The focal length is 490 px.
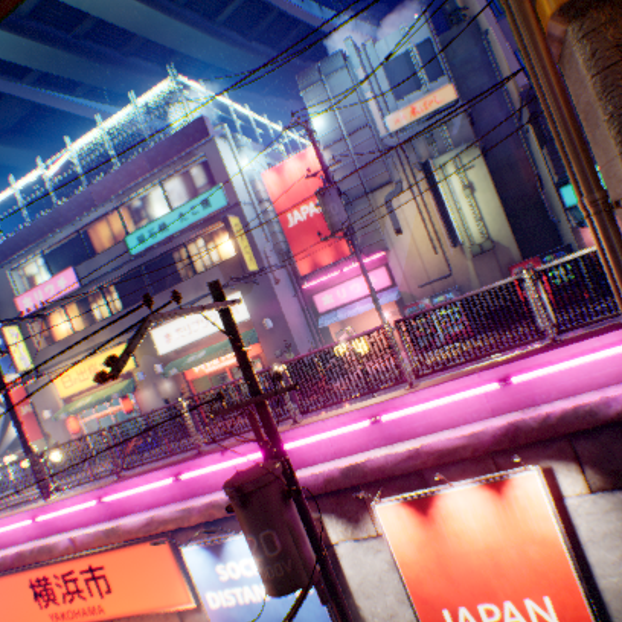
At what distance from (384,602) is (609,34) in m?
9.18

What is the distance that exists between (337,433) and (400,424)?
4.02ft

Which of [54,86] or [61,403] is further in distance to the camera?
[54,86]

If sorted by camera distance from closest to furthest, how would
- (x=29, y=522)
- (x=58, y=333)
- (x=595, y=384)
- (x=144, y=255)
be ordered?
(x=595, y=384) < (x=29, y=522) < (x=144, y=255) < (x=58, y=333)

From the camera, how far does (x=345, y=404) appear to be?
654 inches

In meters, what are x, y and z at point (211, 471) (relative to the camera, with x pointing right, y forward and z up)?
(-2.07, 10.31, -3.40)

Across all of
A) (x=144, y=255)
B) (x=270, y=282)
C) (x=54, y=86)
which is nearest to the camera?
(x=270, y=282)

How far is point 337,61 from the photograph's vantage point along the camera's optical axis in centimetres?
2021

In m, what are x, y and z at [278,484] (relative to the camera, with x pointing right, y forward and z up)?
(-0.43, 6.62, -2.37)

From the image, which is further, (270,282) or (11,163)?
(11,163)

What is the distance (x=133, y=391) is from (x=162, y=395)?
145 cm

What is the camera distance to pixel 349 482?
854 cm

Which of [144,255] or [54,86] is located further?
[54,86]

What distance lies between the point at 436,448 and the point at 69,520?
9475mm

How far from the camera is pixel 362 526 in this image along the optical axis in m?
8.73

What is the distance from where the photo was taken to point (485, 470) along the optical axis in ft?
25.5

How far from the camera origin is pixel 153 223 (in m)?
22.9

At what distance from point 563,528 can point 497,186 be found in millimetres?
16882

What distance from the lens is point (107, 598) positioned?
11.3 metres

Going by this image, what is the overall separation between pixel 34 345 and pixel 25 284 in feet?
11.2

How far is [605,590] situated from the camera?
731 cm

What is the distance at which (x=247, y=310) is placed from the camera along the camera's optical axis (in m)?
21.7

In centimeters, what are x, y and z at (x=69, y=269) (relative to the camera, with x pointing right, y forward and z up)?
(-1201, 2510, 205)
